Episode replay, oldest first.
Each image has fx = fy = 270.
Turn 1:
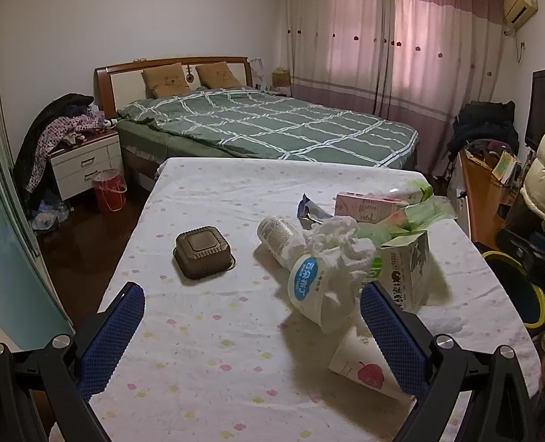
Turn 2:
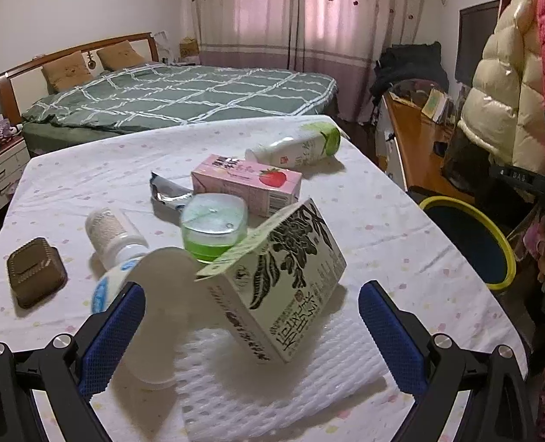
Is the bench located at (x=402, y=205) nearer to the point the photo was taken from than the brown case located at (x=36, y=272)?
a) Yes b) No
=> b)
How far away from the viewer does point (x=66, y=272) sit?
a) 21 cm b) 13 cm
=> a)
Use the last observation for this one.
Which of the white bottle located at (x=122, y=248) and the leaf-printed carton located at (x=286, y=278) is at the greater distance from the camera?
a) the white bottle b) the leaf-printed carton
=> a)
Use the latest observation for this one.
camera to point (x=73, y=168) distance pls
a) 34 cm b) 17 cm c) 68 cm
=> a)
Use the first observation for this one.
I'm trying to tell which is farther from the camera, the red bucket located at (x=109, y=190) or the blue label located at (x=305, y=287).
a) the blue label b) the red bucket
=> b)
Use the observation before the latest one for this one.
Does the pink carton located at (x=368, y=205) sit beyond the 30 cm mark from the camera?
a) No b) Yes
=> b)
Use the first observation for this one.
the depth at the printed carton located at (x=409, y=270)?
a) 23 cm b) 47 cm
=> a)
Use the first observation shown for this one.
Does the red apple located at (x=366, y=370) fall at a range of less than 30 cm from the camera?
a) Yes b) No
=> a)
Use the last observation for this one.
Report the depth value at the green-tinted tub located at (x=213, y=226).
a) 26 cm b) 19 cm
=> b)
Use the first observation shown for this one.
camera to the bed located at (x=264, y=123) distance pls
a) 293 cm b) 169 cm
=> b)
